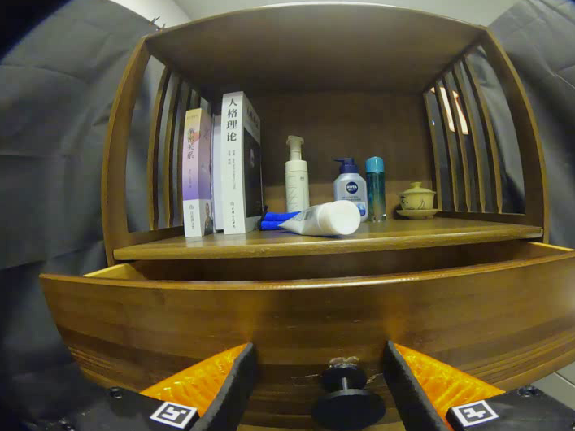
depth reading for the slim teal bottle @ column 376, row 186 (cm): 47.7
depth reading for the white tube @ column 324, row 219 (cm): 26.2
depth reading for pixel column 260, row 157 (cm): 53.7
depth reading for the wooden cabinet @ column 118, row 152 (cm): 28.7
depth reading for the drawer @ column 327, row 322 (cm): 13.1
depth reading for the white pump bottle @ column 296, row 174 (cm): 48.5
